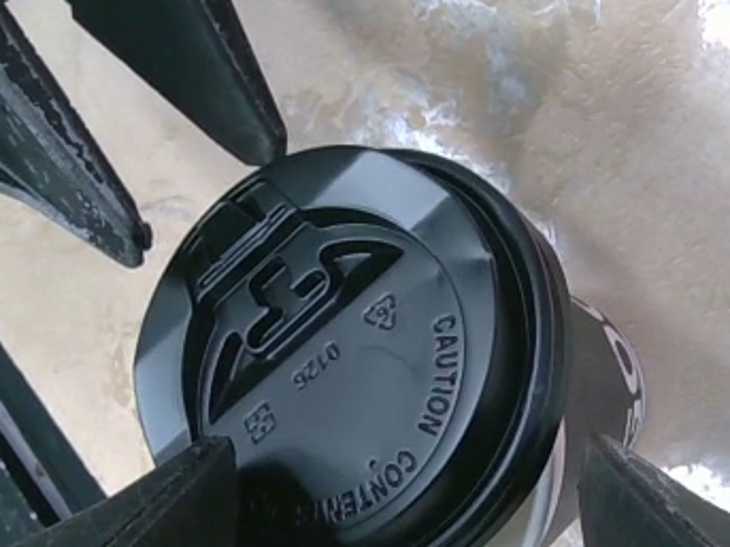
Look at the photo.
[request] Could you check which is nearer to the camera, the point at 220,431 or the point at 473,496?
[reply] The point at 473,496
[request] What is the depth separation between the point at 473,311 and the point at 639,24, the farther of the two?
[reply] About 10.3 centimetres
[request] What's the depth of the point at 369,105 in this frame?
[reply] About 29.1 centimetres
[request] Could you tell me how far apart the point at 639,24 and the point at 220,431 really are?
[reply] About 16.7 centimetres
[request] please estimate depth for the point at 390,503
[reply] About 13.3 centimetres
